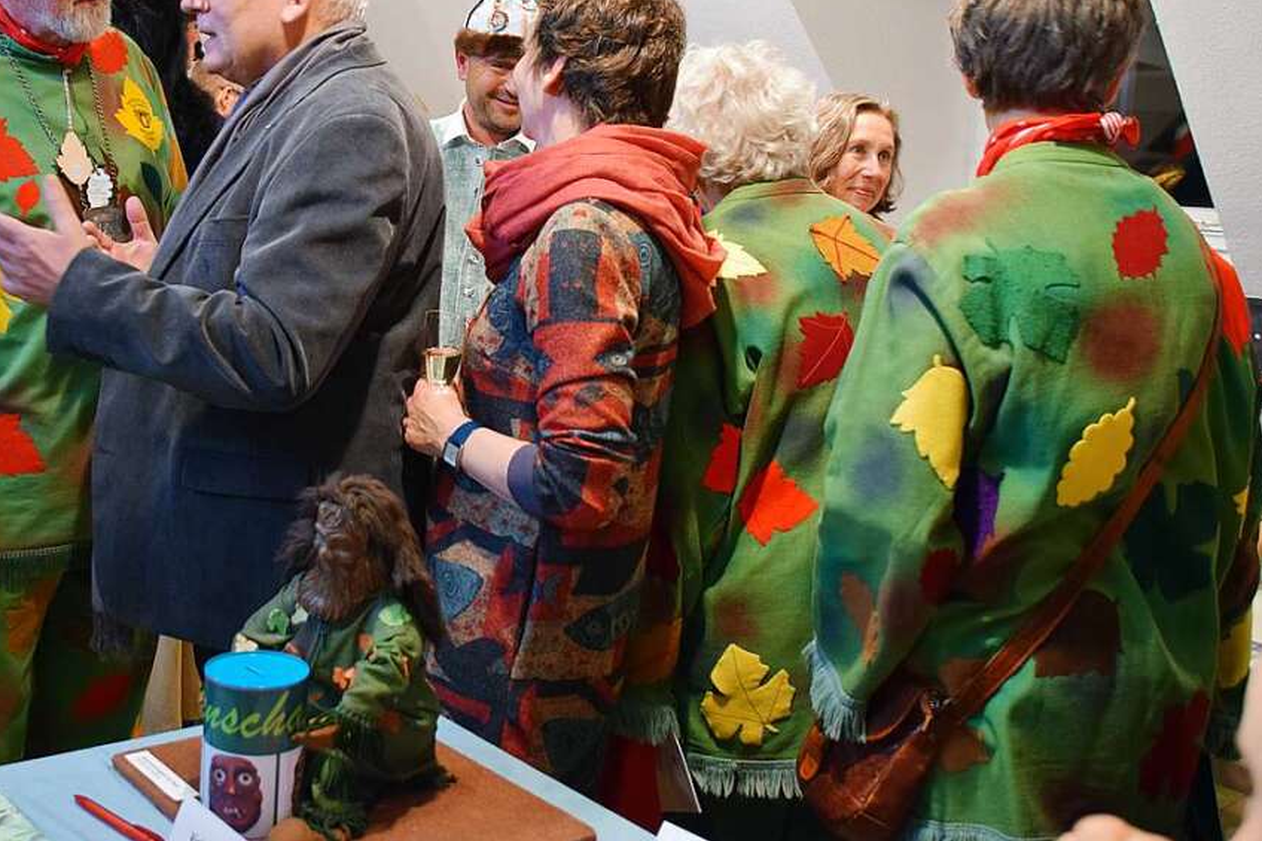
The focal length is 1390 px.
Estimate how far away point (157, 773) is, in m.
1.143
